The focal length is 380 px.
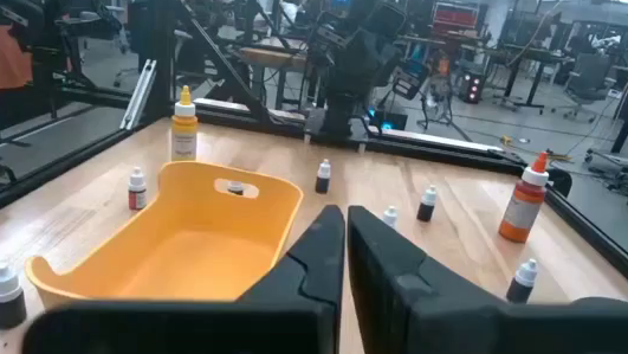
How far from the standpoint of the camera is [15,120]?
2734mm

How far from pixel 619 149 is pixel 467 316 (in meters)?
4.166

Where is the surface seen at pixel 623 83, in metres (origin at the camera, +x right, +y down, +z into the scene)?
(2.755, -0.831, 3.370)

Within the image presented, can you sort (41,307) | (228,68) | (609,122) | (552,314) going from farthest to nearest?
(609,122) > (228,68) > (41,307) > (552,314)

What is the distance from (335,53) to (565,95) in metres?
3.890

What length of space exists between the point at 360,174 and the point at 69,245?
417 mm

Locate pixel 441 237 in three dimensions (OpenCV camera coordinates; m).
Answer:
(0.159, 0.075, 0.480)

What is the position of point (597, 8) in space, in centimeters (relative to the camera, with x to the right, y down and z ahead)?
(253.8, -150.2, 336.8)

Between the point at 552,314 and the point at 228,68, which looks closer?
the point at 552,314

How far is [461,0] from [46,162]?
3791 millimetres

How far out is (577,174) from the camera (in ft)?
10.251

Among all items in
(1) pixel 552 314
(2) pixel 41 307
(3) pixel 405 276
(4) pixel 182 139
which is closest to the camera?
(1) pixel 552 314

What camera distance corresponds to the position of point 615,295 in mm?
419

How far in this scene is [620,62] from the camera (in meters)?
3.440

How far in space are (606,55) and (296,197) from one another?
423.2cm

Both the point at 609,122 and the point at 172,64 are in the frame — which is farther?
the point at 609,122

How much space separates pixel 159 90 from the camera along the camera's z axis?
759 mm

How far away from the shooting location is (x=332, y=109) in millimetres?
725

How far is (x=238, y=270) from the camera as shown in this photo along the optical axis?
356mm

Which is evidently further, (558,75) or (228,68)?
(558,75)

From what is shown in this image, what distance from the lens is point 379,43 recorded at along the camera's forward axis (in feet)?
1.815

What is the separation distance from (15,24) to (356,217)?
865 mm

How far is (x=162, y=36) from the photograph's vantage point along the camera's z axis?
721 millimetres
